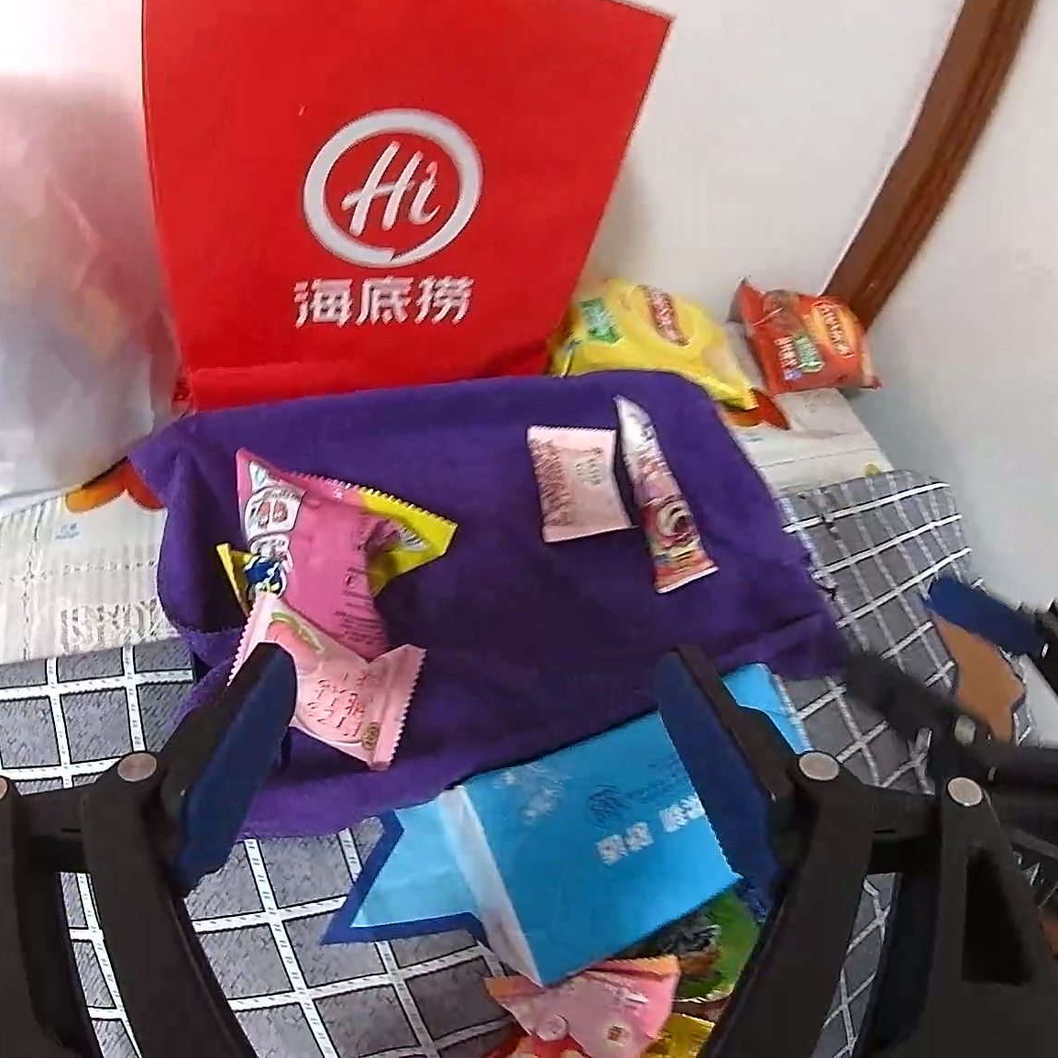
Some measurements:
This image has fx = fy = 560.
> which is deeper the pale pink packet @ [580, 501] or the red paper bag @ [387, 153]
the pale pink packet
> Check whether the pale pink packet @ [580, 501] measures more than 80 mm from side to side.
no
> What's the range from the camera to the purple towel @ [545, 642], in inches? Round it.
11 in
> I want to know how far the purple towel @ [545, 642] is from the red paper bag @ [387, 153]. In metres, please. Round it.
0.25 m
